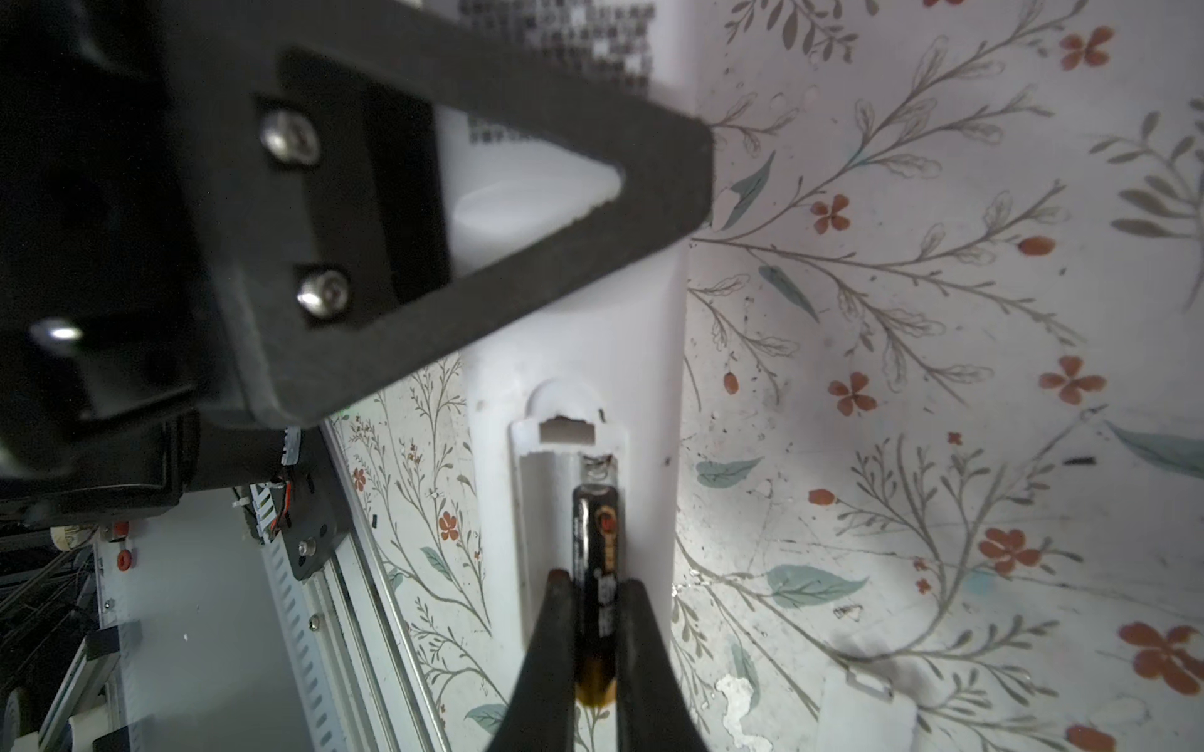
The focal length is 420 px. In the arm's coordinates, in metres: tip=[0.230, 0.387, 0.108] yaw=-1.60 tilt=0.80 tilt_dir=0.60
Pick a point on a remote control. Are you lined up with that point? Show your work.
Remote control: pixel (652, 390)
Going straight down, the gripper lands at: (706, 528)
Gap right in the image ~ 0.020 m (as if seen from straight overhead; perspective puts the point's pixel left of the landing spot)
Gap up in the image ~ 0.044 m
Image right, in the arm's axes = (cos(yaw), sin(yaw)) = (cos(-1.60), sin(-1.60)) = (-0.029, -1.000)
Image up, in the arm's axes = (-sin(yaw), cos(yaw)) = (1.000, -0.029)
Move = gap right * image right + gap up * image up = 0.020 * (-0.029, -1.000) + 0.044 * (1.000, -0.029) = (0.043, -0.021) m
Goal = tip + move = (0.230, 0.387) + (0.043, -0.021) = (0.273, 0.366) m
Distance to move = sqrt(0.043**2 + (-0.021)**2) = 0.048 m
Lined up (within 0.02 m)? 0.048 >= 0.02, so no
